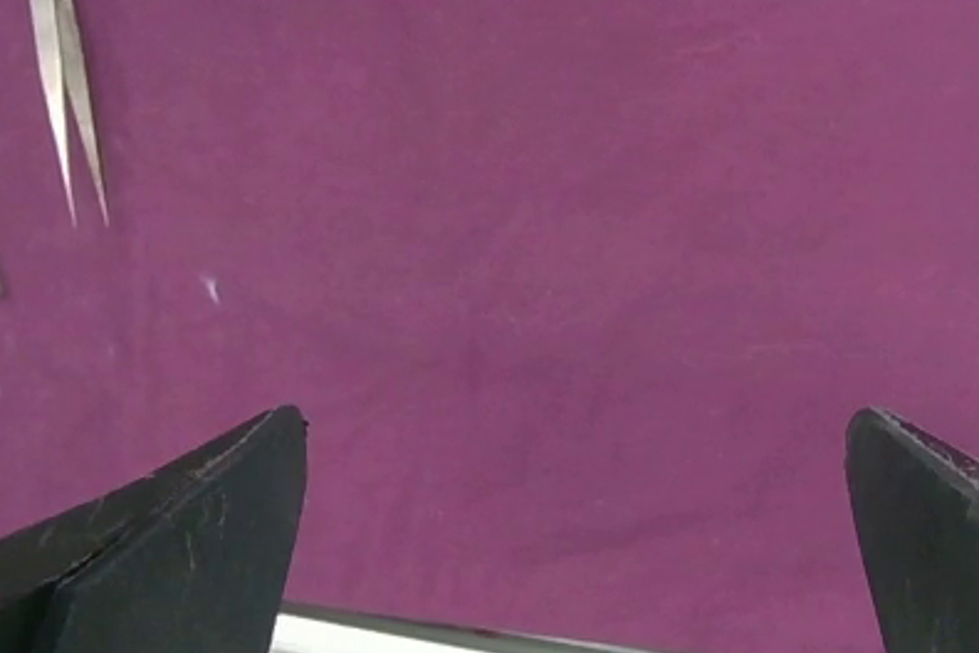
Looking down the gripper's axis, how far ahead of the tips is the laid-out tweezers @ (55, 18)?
That'd be 21.0 centimeters.

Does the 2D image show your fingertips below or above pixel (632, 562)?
The fingertips appear above pixel (632, 562) in the 2D image.

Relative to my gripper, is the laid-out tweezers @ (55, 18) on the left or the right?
From what I can see, left.

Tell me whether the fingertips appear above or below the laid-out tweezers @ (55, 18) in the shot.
The fingertips appear below the laid-out tweezers @ (55, 18) in the shot.

